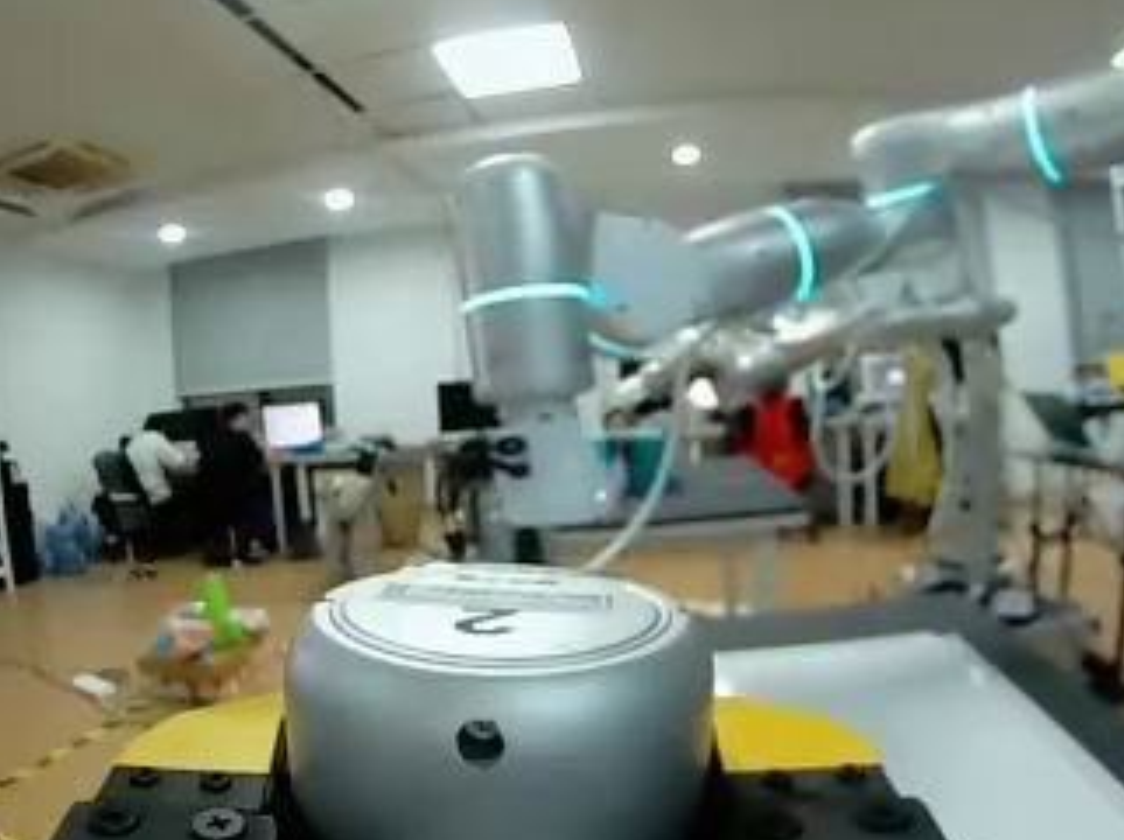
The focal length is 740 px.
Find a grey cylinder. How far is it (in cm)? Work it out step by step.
Location: (519, 232)
Edges: (517, 154), (536, 402)
Span in the image = √((536 − 517)² + (402 − 154)²) = 249 px
True span ≈ 19.1 cm
Depth = focal length × true span ÷ span in the image = 740 × 19.1 ÷ 249 = 56.8 cm
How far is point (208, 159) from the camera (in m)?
3.974
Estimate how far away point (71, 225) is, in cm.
440.1
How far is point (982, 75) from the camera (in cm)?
325.8
